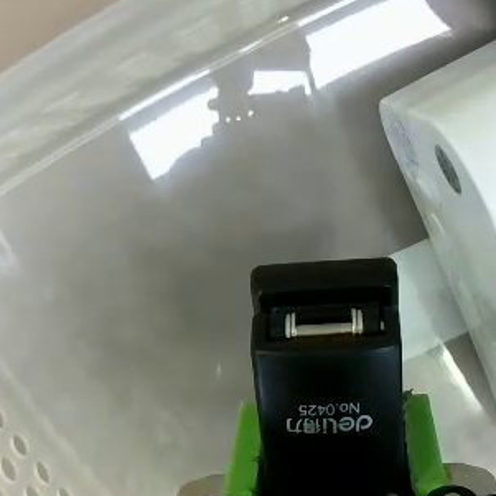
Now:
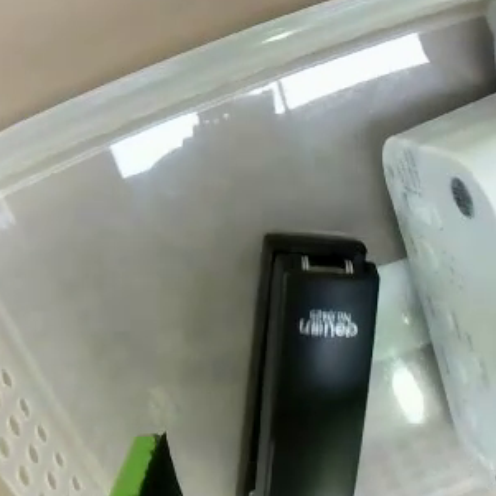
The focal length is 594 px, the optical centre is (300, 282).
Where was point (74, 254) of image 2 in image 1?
[52, 274]
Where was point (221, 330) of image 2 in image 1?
[225, 340]
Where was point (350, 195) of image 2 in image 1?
[353, 172]
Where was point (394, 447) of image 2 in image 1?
hidden
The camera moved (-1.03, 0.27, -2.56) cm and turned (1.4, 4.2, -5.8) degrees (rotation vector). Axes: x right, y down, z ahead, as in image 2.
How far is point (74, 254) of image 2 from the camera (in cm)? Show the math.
Match in image 1: (52, 274)
Lens distortion: too large to triangulate
Depth by eye: about 18.2 cm
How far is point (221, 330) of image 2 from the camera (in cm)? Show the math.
Match in image 1: (225, 340)
Lens distortion: small
Corrected for the turn = (225, 340) rotated by (-1.4, -4.2, 5.8) degrees = (174, 345)
Disparity in x = 174 - 221 = -47 px
Pixels from centre = 174 - 300 = -126 px
Depth = (focal length * move right - pixels from centre * move ahead) / disparity = (594 * (-1.03) - (-126) * (-2.56)) / (-47) = (-611.82 - 322.56) / (-47) = -934.38 / (-47) = 19.9 cm
